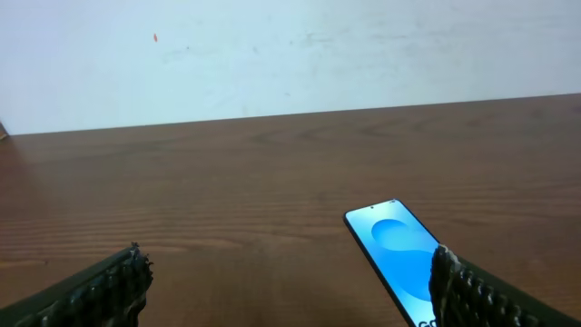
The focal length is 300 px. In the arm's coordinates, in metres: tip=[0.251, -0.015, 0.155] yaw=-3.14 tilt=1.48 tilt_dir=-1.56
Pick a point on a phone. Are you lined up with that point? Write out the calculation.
Phone: pixel (396, 241)
Going straight down, the gripper lands: below the image
Gap right in the image ≈ 0.099 m
Gap up in the image ≈ 0.157 m
Image right, in the arm's axes = (cos(yaw), sin(yaw)) = (cos(-3.14), sin(-3.14)) = (-1.000, -0.002)
Image up, in the arm's axes = (-sin(yaw), cos(yaw)) = (0.002, -1.000)
Move = gap right × image right + gap up × image up = 0.099 × (-1.000, -0.002) + 0.157 × (0.002, -1.000) = (-0.099, -0.157) m
Target = tip + move = (0.251, -0.015) + (-0.099, -0.157) = (0.152, -0.172) m
Distance to move = √((-0.099)² + (-0.157)²) = 0.186 m
Lined up (within 0.02 m)? 0.186 ≥ 0.02, so no
